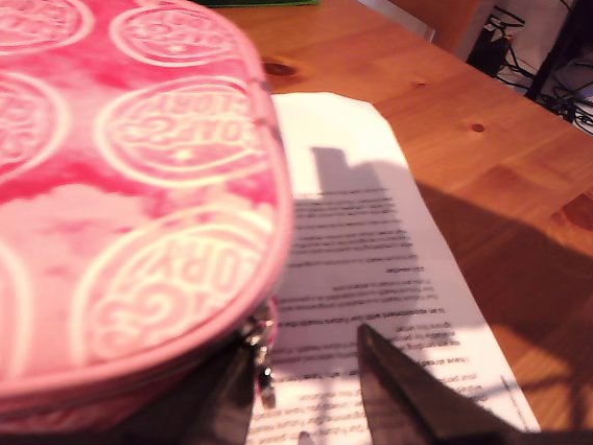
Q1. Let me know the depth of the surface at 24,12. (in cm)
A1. Roughly 17.7 centimeters from the viewpoint.

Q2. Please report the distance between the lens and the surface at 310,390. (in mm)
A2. The surface at 310,390 sits about 187 millimeters away.

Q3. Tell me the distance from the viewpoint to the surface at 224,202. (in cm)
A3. Approximately 12.1 centimeters.

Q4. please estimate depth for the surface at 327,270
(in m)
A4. I'd say 0.232 meters.

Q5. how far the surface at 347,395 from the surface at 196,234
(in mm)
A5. That's roughly 109 millimeters.

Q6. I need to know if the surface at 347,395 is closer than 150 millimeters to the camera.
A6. no

